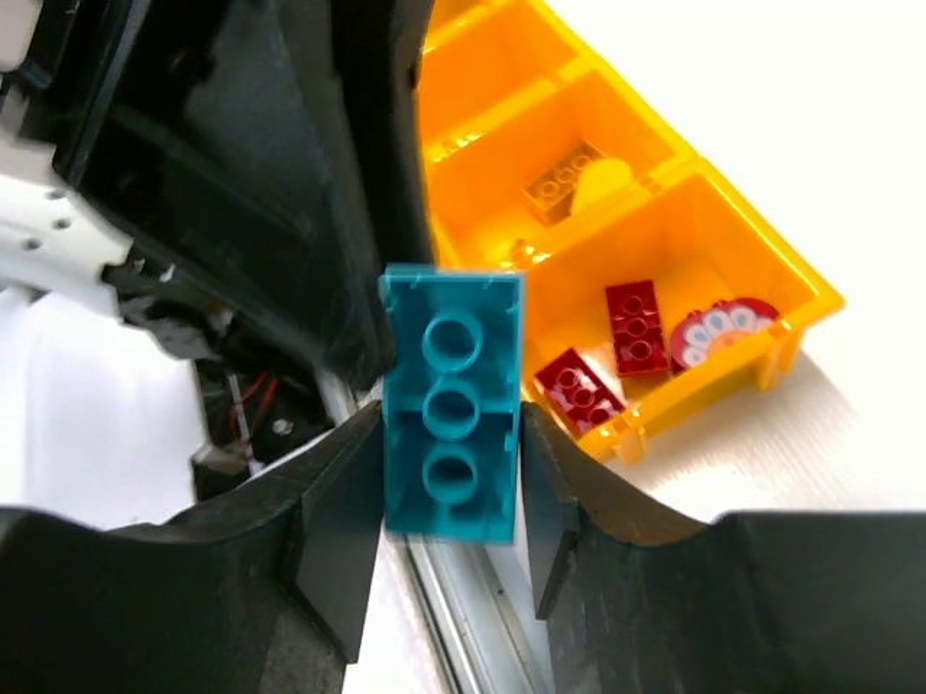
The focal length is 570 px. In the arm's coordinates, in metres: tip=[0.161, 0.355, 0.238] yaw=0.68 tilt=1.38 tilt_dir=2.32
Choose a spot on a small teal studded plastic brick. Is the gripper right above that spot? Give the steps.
Small teal studded plastic brick: pixel (452, 391)
Going straight down, the gripper lands at: (453, 415)
Offset right in the image ~ 0.009 m
Offset up in the image ~ -0.003 m
Image right, in the arm's axes = (cos(yaw), sin(yaw)) = (cos(0.68), sin(0.68)) = (0.778, 0.629)
Image up, in the arm's axes = (-sin(yaw), cos(yaw)) = (-0.629, 0.778)
Move = offset right * image right + offset up * image up = 0.009 * (0.778, 0.629) + (-0.003) * (-0.629, 0.778) = (0.009, 0.003) m
Goal = tip + move = (0.161, 0.355) + (0.009, 0.003) = (0.170, 0.358) m
Length of the move = sqrt(0.009**2 + 0.003**2) = 0.009 m
Lined up (within 0.02 m)? 0.009 < 0.02, so yes
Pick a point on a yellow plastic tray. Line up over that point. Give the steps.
Yellow plastic tray: pixel (518, 100)
Going straight down, the gripper lands at: (453, 415)
Offset right in the image ~ -0.012 m, ignoring height (the point only appears right of the landing spot because of the viewpoint)
Offset up in the image ~ 0.286 m
Image right, in the arm's axes = (cos(yaw), sin(yaw)) = (cos(0.68), sin(0.68)) = (0.778, 0.629)
Image up, in the arm's axes = (-sin(yaw), cos(yaw)) = (-0.629, 0.778)
Move = offset right * image right + offset up * image up = -0.012 * (0.778, 0.629) + 0.286 * (-0.629, 0.778) = (-0.189, 0.215) m
Goal = tip + move = (0.161, 0.355) + (-0.189, 0.215) = (-0.028, 0.570) m
Length of the move = sqrt((-0.189)**2 + 0.215**2) = 0.286 m
Lined up already (within 0.02 m)? 0.286 >= 0.02, so no
